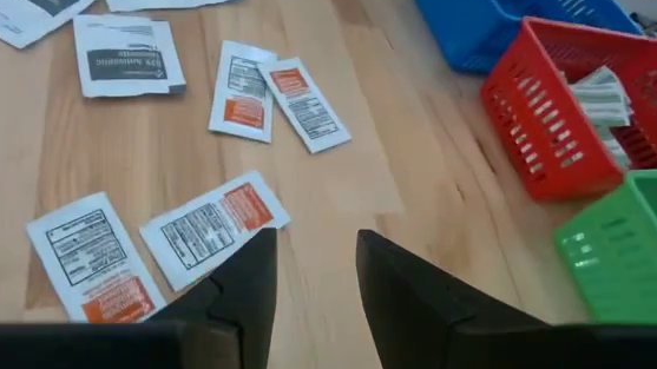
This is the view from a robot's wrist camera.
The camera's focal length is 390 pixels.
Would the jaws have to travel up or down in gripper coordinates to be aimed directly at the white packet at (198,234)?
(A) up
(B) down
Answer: (B)
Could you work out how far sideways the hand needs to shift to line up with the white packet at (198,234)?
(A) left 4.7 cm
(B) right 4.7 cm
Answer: (A)
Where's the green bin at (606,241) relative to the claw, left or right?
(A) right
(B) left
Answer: (A)
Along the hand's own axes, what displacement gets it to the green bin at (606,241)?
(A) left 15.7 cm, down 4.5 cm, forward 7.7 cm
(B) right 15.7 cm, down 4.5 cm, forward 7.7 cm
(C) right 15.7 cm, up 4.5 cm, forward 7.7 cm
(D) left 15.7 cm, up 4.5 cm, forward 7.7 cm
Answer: (B)
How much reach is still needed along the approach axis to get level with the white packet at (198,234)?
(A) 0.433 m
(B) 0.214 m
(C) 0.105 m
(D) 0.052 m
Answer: (D)
